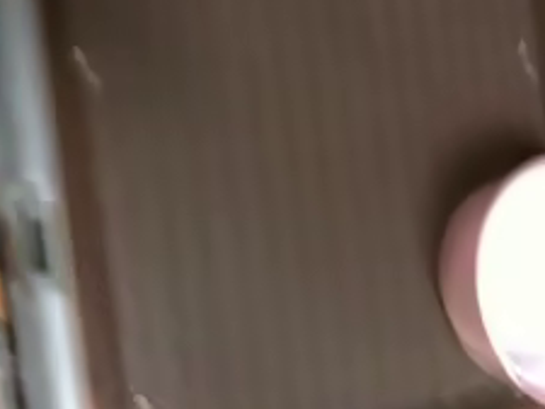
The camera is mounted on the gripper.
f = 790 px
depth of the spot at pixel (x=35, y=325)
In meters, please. about 0.253 m
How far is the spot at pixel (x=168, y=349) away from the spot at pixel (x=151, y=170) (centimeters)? about 8.4 cm
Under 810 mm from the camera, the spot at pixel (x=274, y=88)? yes
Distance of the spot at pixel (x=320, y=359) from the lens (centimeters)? about 39.9 cm
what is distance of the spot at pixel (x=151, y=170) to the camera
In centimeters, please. about 36.5 cm
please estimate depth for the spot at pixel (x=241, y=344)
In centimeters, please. about 38.0 cm
